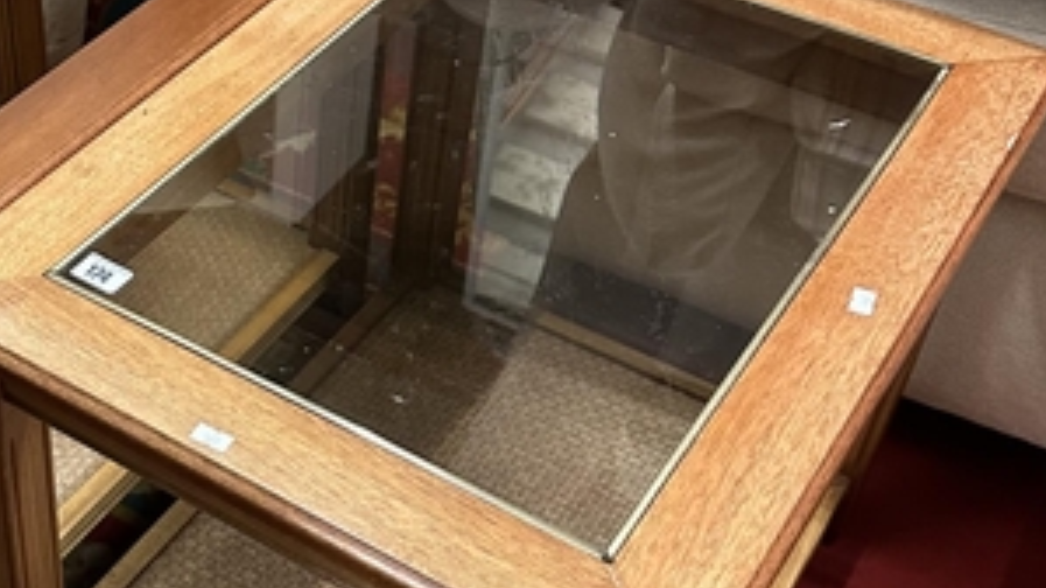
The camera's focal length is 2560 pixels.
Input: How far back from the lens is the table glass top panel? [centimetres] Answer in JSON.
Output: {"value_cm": 161}
